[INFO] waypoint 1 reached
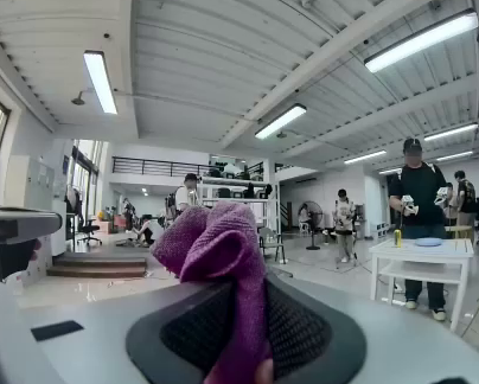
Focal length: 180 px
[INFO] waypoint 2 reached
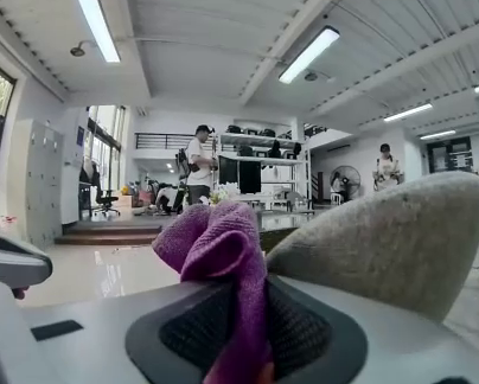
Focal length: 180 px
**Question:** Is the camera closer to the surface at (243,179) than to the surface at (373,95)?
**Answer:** yes

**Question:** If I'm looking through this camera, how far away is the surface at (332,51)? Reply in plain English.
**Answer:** From the viewpoint of this photo, the surface at (332,51) is 2.08 meters away.

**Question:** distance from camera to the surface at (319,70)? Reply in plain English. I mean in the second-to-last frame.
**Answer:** The distance from the camera to the surface at (319,70) is 1.71 meters.

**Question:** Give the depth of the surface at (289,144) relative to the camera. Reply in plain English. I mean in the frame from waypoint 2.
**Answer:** Seen from the camera, the surface at (289,144) lies at a depth of 3.70 meters.

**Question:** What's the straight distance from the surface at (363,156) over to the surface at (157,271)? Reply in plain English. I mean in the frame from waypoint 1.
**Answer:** Measured point to point, the surface at (363,156) and the surface at (157,271) are 5.48 meters apart.

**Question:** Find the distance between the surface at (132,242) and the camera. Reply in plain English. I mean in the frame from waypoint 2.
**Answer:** The depth of the surface at (132,242) is 2.62 meters.

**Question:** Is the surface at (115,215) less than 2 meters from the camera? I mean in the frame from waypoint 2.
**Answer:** no

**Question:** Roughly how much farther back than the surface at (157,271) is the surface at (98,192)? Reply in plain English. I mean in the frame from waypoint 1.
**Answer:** The difference in camera distance, the surface at (98,192) minus the surface at (157,271), is 3.23 meters.

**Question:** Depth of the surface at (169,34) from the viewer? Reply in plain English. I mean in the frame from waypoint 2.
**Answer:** Looking through the camera, the surface at (169,34) is about 1.90 meters away.

